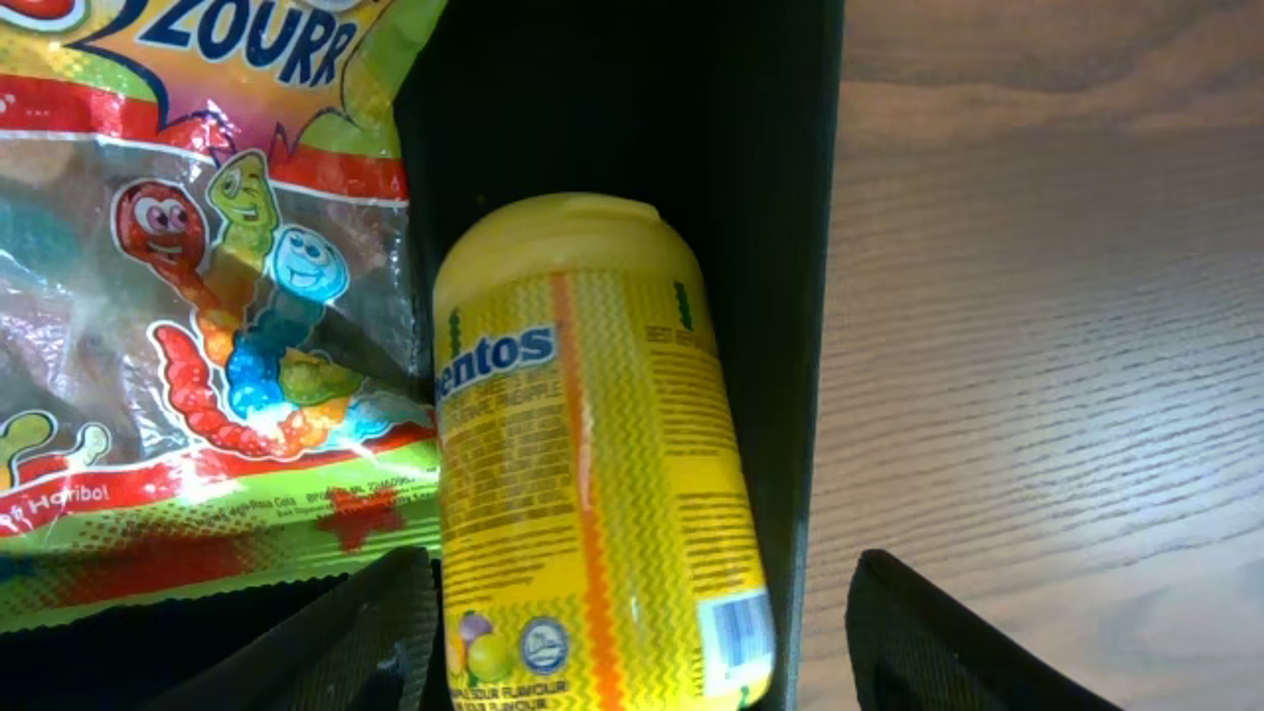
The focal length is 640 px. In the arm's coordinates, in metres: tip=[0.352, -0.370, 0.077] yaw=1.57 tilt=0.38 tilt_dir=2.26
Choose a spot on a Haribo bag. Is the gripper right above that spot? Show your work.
Haribo bag: at (222, 457)
Where the gripper would land: (630, 583)
Gap right in the picture ~ -0.070 m
Gap up in the picture ~ 0.004 m
Picture right, in the arm's axes = (cos(yaw), sin(yaw)) = (cos(1.57), sin(1.57)) = (0.001, 1.000)
Picture up, in the arm's axes = (-sin(yaw), cos(yaw)) = (-1.000, 0.001)
Move = gap right * picture right + gap up * picture up = -0.070 * (0.001, 1.000) + 0.004 * (-1.000, 0.001) = (-0.004, -0.070) m
Goal = tip + move = (0.352, -0.370) + (-0.004, -0.070) = (0.348, -0.440) m
Length of the move = sqrt((-0.004)**2 + (-0.070)**2) = 0.070 m
Lined up (within 0.02 m)? 0.070 >= 0.02, so no
